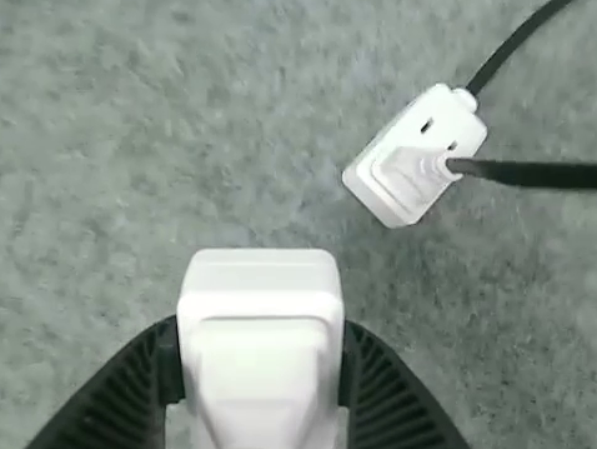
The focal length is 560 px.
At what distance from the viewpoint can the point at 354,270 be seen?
0.213m

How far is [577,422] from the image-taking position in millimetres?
224

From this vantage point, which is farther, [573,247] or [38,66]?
[573,247]

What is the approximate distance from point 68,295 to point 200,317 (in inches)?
3.77

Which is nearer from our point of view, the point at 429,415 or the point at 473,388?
the point at 429,415

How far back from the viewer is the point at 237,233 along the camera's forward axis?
20.7 centimetres

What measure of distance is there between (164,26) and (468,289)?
15.2 centimetres

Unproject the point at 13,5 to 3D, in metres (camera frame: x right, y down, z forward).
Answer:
(-0.102, -0.078, 0.202)

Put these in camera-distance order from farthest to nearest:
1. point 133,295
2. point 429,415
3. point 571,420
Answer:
point 571,420 → point 133,295 → point 429,415

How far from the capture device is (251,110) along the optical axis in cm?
21.2

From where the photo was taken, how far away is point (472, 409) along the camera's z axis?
21.6 centimetres

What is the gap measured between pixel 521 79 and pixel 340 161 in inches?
3.27

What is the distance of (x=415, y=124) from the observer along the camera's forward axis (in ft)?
0.662

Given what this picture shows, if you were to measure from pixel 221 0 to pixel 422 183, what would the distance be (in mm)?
101

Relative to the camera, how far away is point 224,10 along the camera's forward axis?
0.703 feet

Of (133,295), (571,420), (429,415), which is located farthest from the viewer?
(571,420)

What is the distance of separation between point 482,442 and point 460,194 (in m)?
0.096

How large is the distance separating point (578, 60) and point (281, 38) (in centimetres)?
12.3

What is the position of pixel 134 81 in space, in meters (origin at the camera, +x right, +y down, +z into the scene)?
(-0.060, -0.052, 0.206)

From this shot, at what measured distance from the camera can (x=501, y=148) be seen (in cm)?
22.8

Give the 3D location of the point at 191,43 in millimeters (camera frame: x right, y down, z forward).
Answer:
(-40, -67, 211)

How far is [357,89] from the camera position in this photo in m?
0.220

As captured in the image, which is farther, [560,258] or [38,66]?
[560,258]
